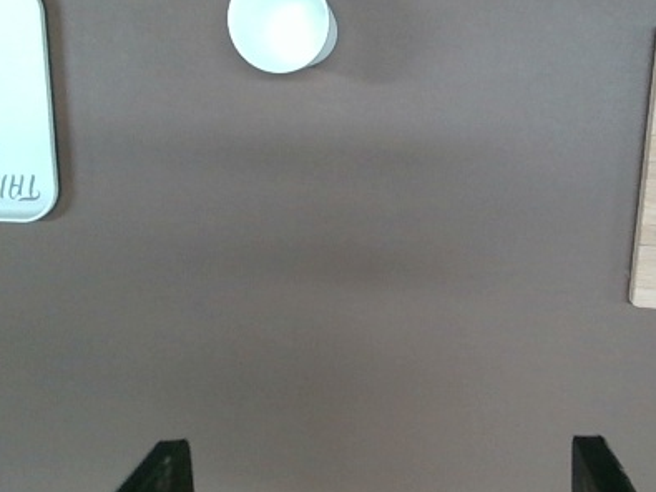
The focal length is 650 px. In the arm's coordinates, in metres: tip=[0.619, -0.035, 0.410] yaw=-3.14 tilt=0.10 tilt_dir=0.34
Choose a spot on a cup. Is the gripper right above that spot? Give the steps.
Cup: pixel (281, 22)
Spot straight below the gripper: (452, 210)
Gap right in the picture ≈ -0.130 m
Gap up in the picture ≈ 0.155 m
Picture right, in the arm's axes = (cos(yaw), sin(yaw)) = (cos(-3.14), sin(-3.14)) = (-1.000, -0.002)
Picture up, in the arm's axes = (-sin(yaw), cos(yaw)) = (0.002, -1.000)
Move = gap right × picture right + gap up × picture up = -0.130 × (-1.000, -0.002) + 0.155 × (0.002, -1.000) = (0.130, -0.155) m
Goal = tip + move = (0.619, -0.035) + (0.130, -0.155) = (0.749, -0.190) m
Length of the move = √(0.130² + (-0.155)²) = 0.202 m
Lined up (within 0.02 m)? 0.202 ≥ 0.02, so no
